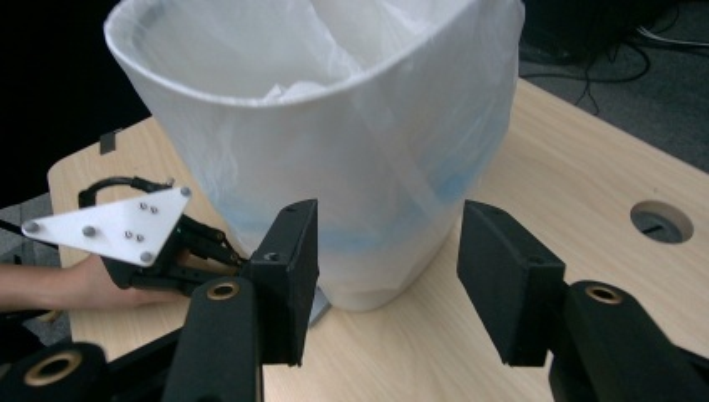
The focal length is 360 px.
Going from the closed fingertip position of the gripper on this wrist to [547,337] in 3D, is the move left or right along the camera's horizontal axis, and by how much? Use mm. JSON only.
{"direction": "right", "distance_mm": 31}

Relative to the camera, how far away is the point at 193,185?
1.485 ft

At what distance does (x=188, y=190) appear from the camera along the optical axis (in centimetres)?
25.9

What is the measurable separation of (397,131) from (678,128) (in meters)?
1.63

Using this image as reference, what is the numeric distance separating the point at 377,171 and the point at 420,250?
0.09 m

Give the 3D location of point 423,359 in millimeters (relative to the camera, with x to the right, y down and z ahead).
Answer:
(57, 130, 297)

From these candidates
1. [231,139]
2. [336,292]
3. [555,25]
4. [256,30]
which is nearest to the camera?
[231,139]

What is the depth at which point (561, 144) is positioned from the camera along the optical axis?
416 millimetres

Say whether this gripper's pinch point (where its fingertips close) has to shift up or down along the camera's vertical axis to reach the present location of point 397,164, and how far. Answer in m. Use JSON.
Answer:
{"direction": "up", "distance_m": 0.023}

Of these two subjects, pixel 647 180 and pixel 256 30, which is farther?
pixel 647 180

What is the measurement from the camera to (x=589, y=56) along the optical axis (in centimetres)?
154.7

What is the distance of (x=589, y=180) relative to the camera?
381 mm

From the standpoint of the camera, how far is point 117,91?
1.11 m

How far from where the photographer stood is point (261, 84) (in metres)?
0.28

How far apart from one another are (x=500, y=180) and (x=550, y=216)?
6.4 cm

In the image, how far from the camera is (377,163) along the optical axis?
0.16m

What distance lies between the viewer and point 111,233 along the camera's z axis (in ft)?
0.76

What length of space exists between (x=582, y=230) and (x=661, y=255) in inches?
2.51

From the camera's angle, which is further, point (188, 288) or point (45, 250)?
point (45, 250)

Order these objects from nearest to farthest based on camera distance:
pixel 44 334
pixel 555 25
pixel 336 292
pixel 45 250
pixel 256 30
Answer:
1. pixel 256 30
2. pixel 336 292
3. pixel 44 334
4. pixel 45 250
5. pixel 555 25

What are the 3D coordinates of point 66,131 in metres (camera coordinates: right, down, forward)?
(-0.880, -0.212, 1.102)

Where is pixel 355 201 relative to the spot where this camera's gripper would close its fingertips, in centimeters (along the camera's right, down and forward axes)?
(-0.8, -0.6, 6.5)

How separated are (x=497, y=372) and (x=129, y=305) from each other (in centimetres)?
31.6

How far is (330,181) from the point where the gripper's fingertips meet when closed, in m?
0.06

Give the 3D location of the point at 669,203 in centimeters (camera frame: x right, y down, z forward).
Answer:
(30.9, 0.3, 35.3)

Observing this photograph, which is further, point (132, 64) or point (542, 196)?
point (542, 196)

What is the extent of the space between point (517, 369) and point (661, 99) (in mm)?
1618
